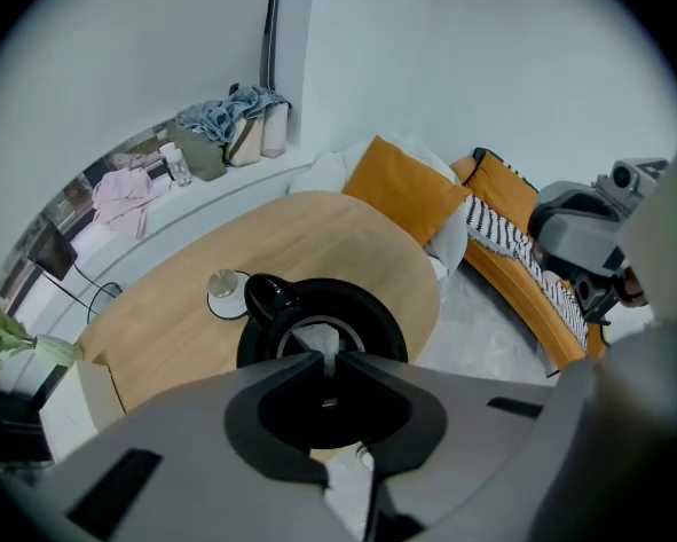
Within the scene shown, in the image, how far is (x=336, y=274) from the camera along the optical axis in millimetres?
330

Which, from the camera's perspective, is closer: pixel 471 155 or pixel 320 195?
pixel 320 195

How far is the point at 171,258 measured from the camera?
0.27m

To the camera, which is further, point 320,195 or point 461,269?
point 461,269

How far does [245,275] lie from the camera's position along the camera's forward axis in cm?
27.9

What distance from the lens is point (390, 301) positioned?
12.67 inches

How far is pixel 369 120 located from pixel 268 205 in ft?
3.04

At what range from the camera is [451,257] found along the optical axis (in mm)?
651

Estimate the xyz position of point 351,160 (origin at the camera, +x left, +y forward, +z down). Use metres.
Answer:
(-0.067, 0.783, -0.555)

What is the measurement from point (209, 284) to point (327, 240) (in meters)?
0.24

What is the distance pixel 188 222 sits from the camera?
1.752ft

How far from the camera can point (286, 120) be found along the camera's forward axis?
0.55m

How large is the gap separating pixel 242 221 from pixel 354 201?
0.30 m

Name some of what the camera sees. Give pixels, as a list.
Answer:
- black teapot (384,327)
- white tea bag (314,340)

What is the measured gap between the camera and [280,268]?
0.32 metres

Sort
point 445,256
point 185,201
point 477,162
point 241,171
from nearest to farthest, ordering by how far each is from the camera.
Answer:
point 185,201
point 241,171
point 445,256
point 477,162

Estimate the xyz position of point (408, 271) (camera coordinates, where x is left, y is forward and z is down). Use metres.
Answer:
(-0.155, 0.370, 0.000)

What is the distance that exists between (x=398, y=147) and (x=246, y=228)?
0.74 m
